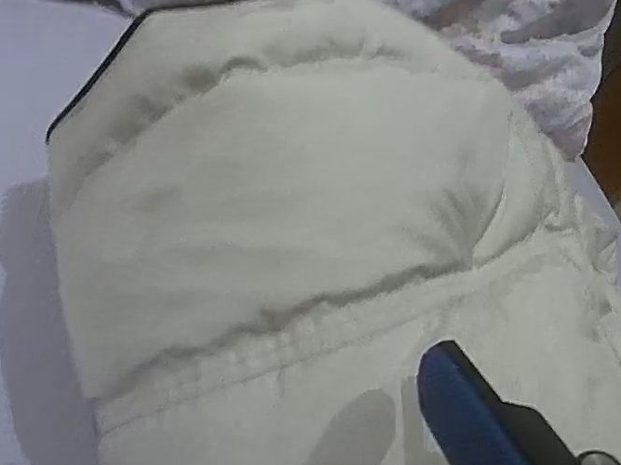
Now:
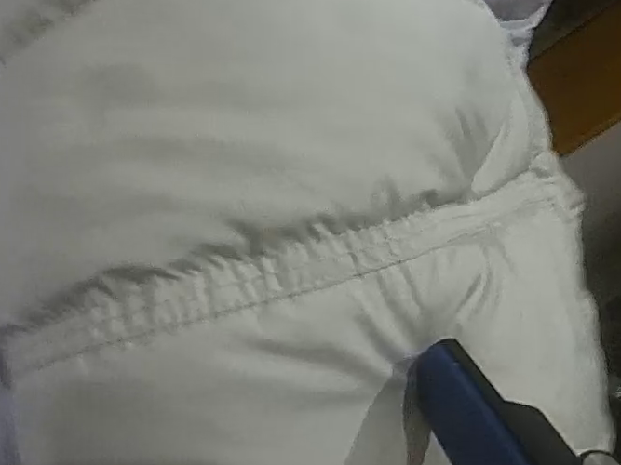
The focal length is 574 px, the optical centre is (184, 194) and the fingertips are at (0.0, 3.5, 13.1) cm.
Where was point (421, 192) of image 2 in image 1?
[411, 267]
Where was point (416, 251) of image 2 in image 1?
[412, 314]
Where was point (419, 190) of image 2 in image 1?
[409, 266]
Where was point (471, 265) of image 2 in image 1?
[465, 323]
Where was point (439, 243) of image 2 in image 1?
[435, 306]
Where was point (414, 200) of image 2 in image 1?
[406, 274]
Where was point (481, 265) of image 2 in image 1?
[476, 323]
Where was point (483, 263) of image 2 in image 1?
[478, 321]
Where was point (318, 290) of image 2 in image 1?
[324, 354]
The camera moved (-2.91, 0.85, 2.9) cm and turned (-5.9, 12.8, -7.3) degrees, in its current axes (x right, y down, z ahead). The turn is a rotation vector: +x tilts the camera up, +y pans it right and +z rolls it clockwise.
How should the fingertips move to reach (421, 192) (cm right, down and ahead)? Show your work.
Same point in image 1: (411, 267)
Lens distortion: significant, but it mostly cancels in the depth
Corrected for the turn = (411, 267) rotated by (5.9, -12.8, 7.3) degrees = (265, 223)
Disparity in x = 265 - 421 = -156 px
Pixels from centre = 265 - 184 = 81 px
Depth = (focal length · move right - pixels from centre · move ahead) / disparity = (574 · (-2.91) - 81 · 2.9) / (-156) = (-1670.34 - 234.9) / (-156) = -1905.24 / (-156) = 12.2 cm
Right of the camera ≈ 5.4 cm
Down from the camera ≈ 0.0 cm
Offset = (right, down, depth) - fingertips = (5.4, 0.0, 12.2) - (0.0, 3.5, 13.1) = (5.4, -3.5, -0.9) cm
If I closed now, would that point be between the fingertips? no
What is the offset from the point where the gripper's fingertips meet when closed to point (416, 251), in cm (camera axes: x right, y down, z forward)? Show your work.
Same point in image 1: (412, 314)
Lens distortion: significant, but it mostly cancels in the depth
Corrected for the turn = (412, 314) rotated by (5.9, -12.8, 7.3) degrees = (259, 266)
Disparity in x = 259 - 416 = -157 px
Pixels from centre = 259 - 184 = 75 px
Depth = (focal length · move right - pixels from centre · move ahead) / disparity = (574 · (-2.91) - 75 · 2.9) / (-157) = (-1670.34 - 217.5) / (-157) = -1887.84 / (-157) = 12.0 cm
Right of the camera ≈ 5.2 cm
Down from the camera ≈ 1.3 cm
Offset = (right, down, depth) - fingertips = (5.2, 1.3, 12.0) - (0.0, 3.5, 13.1) = (5.2, -2.2, -1.1) cm
If I closed now, would that point be between the fingertips? no
